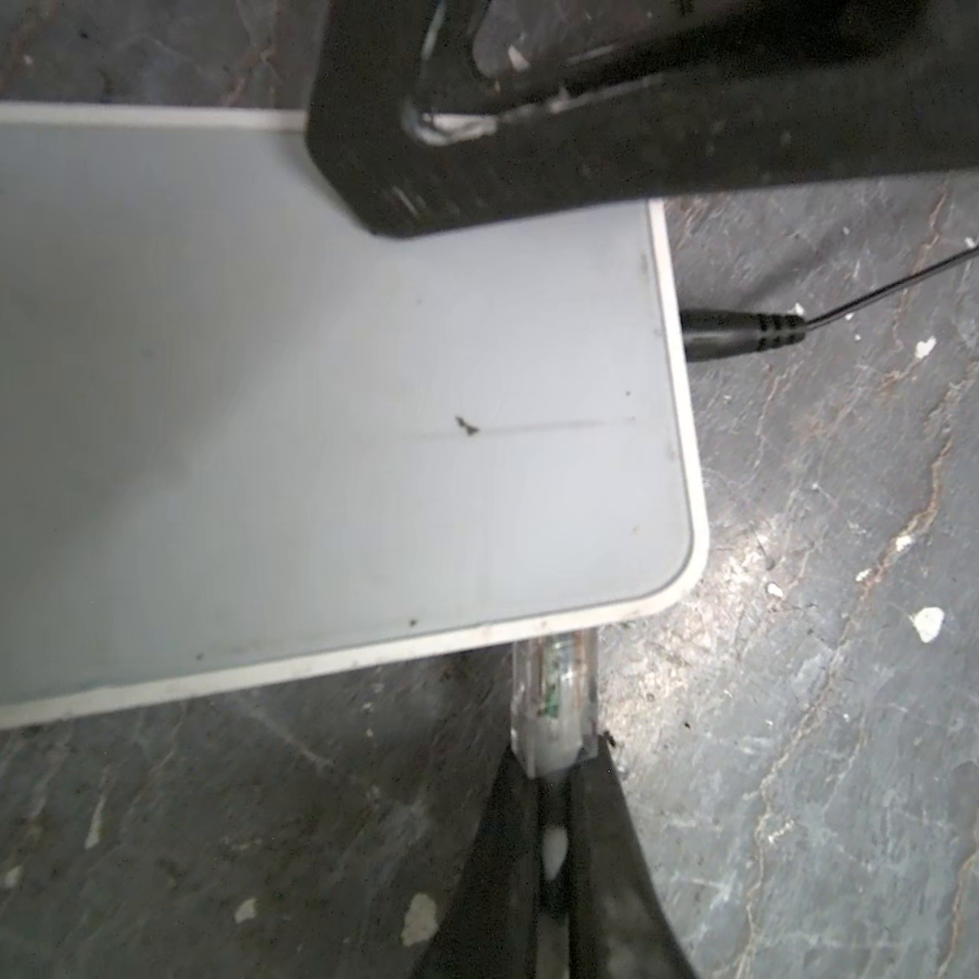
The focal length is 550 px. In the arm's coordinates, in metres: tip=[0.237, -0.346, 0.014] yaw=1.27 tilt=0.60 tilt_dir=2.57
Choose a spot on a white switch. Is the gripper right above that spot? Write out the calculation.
White switch: pixel (249, 406)
Going straight down, the gripper lands at: (551, 781)
Gap right in the picture ≈ -0.046 m
Gap up in the picture ≈ 0.056 m
Picture right, in the arm's axes = (cos(yaw), sin(yaw)) = (cos(1.27), sin(1.27)) = (0.296, 0.955)
Picture up, in the arm's axes = (-sin(yaw), cos(yaw)) = (-0.955, 0.296)
Move = gap right * picture right + gap up * picture up = -0.046 * (0.296, 0.955) + 0.056 * (-0.955, 0.296) = (-0.067, -0.027) m
Target = tip + move = (0.237, -0.346) + (-0.067, -0.027) = (0.170, -0.373) m
Distance to move = sqrt((-0.067)^2 + (-0.027)^2) = 0.072 m
Lined up (within 0.02 m)? 0.072 >= 0.02, so no
